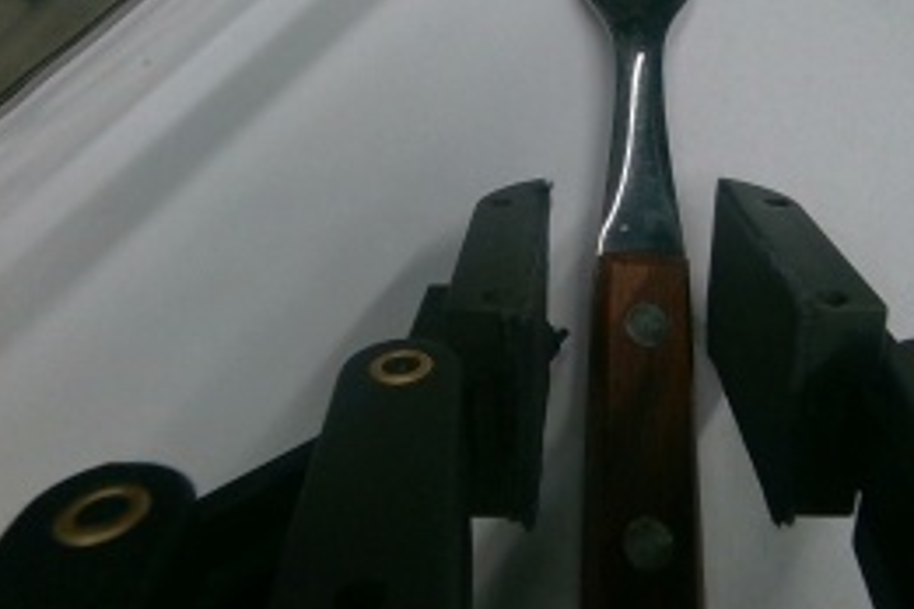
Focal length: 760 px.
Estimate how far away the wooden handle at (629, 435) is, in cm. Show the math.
True size ≈ 1.2 cm
Edge pixels: (590, 435), (695, 435)
Size in pixels = 695 − 590 = 105 px
Distance from the camera = focal length × true size ÷ size in pixels = 760 × 1.2 ÷ 105 = 8.7 cm
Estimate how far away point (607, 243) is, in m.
0.098
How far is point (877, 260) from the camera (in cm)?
11.8
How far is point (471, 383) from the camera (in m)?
0.071
